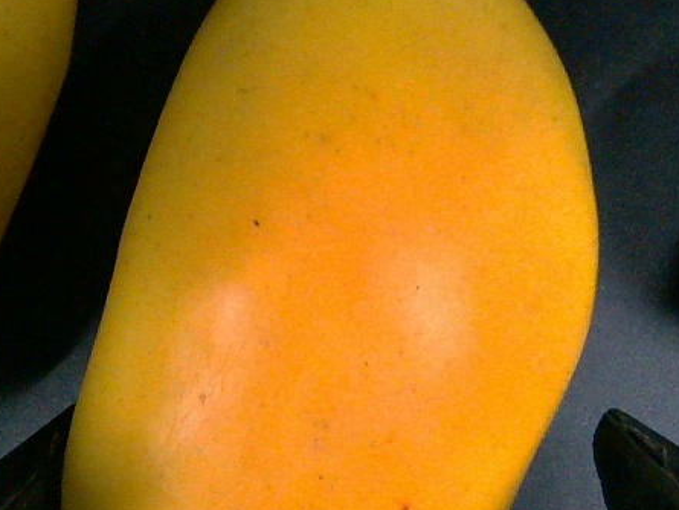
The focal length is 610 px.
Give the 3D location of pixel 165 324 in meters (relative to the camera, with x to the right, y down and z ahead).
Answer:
(-0.019, 0.008, 0.066)

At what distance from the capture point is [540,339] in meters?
0.072

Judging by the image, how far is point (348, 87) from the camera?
0.066 metres

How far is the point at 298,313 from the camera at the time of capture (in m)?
0.064

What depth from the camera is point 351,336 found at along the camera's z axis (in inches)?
2.56

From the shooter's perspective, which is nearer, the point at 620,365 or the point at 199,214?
the point at 199,214

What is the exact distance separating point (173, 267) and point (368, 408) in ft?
0.086

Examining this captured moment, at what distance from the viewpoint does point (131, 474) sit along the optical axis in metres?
0.066

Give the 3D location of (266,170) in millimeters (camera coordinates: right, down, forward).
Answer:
(-8, -9, 65)

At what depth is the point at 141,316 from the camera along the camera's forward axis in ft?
0.222

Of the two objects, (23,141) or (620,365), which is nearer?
(23,141)

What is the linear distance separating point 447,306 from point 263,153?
0.084 feet

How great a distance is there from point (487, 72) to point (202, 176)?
0.110 ft

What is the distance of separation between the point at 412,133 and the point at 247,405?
0.112 feet

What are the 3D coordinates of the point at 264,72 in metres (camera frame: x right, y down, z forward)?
(-0.008, -0.020, 0.066)

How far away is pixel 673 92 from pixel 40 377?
127 millimetres

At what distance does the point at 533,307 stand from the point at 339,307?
2.3 centimetres

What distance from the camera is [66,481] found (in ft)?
0.243

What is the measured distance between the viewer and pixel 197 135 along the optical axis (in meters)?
0.068

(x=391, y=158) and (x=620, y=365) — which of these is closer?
(x=391, y=158)

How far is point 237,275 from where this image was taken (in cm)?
6.4
